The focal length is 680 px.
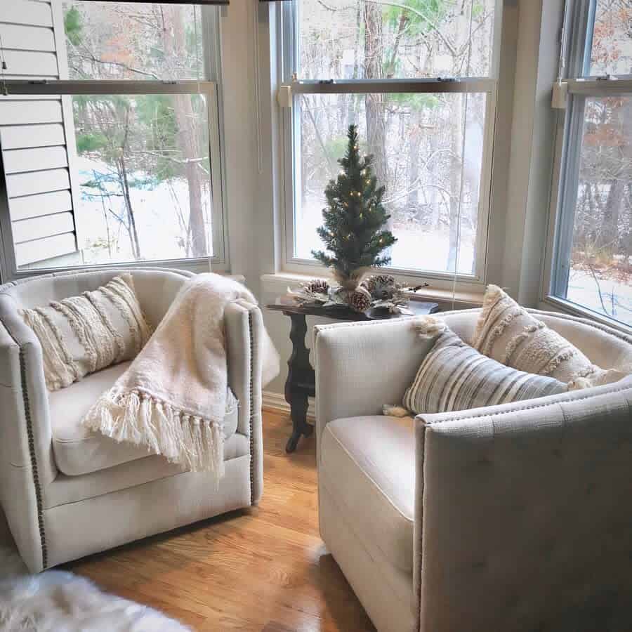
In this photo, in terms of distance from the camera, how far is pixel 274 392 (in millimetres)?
3238

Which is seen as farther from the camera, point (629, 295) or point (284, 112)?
point (284, 112)

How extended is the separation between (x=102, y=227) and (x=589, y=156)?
6.70 ft

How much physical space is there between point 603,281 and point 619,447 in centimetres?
97

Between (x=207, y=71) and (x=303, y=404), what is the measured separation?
1.50 m

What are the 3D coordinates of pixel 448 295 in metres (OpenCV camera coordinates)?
(0.54, -0.08, 2.77)

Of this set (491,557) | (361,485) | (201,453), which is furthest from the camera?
(201,453)

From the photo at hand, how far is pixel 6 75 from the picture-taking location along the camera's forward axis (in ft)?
8.97

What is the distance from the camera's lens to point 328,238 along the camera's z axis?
8.38 ft

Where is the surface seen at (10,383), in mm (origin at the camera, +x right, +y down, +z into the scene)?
(-852, 189, 1903)

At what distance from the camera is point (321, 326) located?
6.58 ft

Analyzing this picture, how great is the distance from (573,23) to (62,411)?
2116 millimetres

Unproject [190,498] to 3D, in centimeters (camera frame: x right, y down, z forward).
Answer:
(-41, 60, 222)

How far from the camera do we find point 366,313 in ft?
8.07

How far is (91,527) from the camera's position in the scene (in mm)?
2072

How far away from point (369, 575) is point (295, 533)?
0.56 metres

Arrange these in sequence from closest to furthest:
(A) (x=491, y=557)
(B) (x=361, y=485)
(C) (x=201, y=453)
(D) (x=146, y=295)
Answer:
(A) (x=491, y=557) → (B) (x=361, y=485) → (C) (x=201, y=453) → (D) (x=146, y=295)

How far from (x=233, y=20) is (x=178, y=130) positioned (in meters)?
0.52

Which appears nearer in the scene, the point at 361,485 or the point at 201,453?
the point at 361,485

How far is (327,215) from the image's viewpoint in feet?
8.34

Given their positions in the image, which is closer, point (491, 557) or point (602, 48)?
point (491, 557)

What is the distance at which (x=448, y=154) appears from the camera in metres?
2.72

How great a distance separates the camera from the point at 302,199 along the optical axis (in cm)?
310
